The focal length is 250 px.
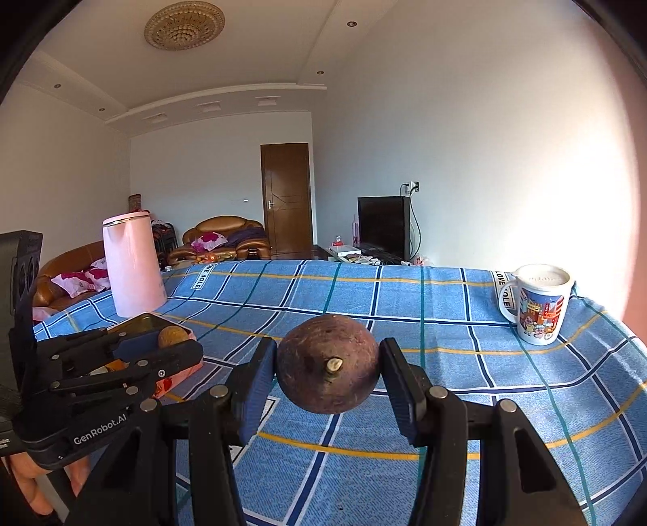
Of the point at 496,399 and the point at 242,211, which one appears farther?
the point at 242,211

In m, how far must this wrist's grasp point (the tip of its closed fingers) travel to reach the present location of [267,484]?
0.122

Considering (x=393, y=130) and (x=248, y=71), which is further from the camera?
(x=248, y=71)

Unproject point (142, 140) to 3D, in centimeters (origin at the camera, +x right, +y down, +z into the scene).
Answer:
(-336.2, -252.7, 305.3)

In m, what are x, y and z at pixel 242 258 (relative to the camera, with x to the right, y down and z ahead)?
(-1.133, -0.270, 3.195)

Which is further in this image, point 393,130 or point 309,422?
point 393,130

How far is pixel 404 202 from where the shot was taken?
1.493 metres

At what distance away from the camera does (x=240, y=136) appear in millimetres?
3674

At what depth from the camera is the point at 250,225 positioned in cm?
374.5

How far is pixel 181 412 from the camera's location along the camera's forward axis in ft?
0.210

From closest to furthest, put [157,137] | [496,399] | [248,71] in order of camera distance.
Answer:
1. [496,399]
2. [248,71]
3. [157,137]

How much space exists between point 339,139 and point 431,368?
10.526 feet

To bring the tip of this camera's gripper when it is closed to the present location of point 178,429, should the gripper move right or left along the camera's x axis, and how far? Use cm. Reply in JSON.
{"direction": "left", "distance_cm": 4.9}

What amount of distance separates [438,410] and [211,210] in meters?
4.471

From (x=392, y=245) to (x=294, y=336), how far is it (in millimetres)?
1726

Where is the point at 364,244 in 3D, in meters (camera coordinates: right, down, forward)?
(0.339, -0.307, 2.196)

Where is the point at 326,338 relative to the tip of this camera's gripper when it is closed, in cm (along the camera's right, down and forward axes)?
(-0.1, -1.2, -3.1)

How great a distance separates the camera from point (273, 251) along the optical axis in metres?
4.462

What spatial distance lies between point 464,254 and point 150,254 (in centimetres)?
144.1

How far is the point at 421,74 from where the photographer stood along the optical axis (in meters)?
1.161

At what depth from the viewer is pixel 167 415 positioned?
61 millimetres

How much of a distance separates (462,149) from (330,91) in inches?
106.10

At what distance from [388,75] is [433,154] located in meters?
0.928

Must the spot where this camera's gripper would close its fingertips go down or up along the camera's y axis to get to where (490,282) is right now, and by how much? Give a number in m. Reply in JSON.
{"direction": "up", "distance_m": 0.031}

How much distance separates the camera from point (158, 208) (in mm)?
3523

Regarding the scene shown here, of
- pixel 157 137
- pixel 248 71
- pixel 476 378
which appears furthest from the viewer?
pixel 157 137

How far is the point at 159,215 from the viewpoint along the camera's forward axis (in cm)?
356.4
